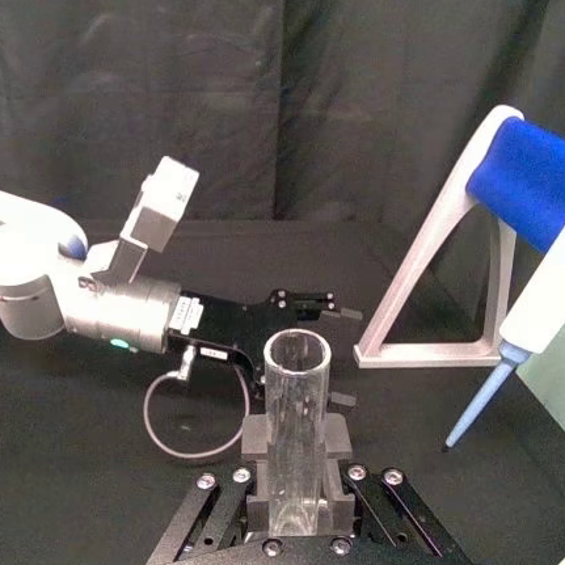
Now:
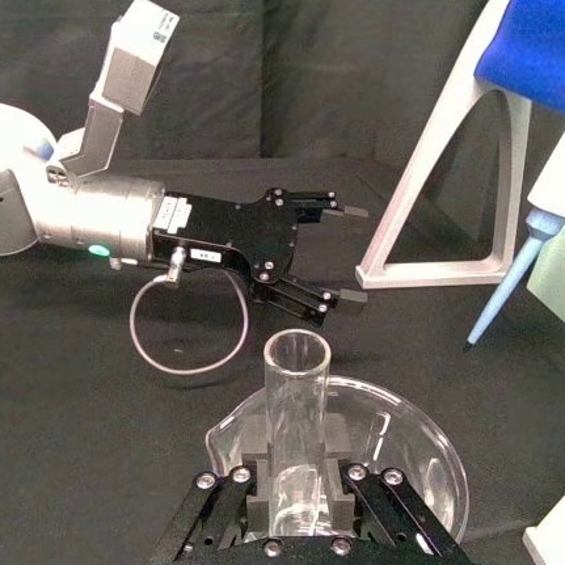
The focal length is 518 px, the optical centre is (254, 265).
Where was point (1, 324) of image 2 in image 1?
[28, 393]
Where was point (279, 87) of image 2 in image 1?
[293, 156]
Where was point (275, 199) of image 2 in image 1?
[279, 301]
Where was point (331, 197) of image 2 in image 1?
[329, 298]
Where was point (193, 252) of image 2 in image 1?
[203, 350]
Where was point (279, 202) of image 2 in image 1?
[282, 304]
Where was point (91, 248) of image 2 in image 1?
[112, 341]
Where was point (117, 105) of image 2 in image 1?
[143, 243]
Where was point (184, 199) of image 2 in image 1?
[196, 300]
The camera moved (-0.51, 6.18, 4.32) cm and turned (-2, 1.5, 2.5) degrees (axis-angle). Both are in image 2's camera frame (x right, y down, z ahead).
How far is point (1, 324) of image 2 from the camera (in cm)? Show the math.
In image 1: (28, 393)
Lens distortion: small
With the camera's turn undone = (28, 393) rotated by (2, -1.5, -2.5) degrees = (19, 385)
Disparity in y = 385 - 324 = 61 px
Pixels from centre = 385 - 265 = 120 px
Depth = (focal length * move down - pixels from centre * move ahead) / disparity = (518 * 6.18 - 120 * 4.32) / 61 = (3201.24 - 518.4) / 61 = 2682.84 / 61 = 44.0 cm
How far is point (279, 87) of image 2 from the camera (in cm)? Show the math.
In image 1: (293, 156)
Lens distortion: small
With the camera's turn undone = (293, 156) rotated by (2, -1.5, -2.5) degrees = (274, 136)
Disparity in y = 136 - 87 = 49 px
Pixels from centre = 136 - 265 = -129 px
Depth = (focal length * move down - pixels from centre * move ahead) / disparity = (518 * 6.18 - (-129) * 4.32) / 49 = (3201.24 - (-557.28)) / 49 = 3758.52 / 49 = 76.7 cm
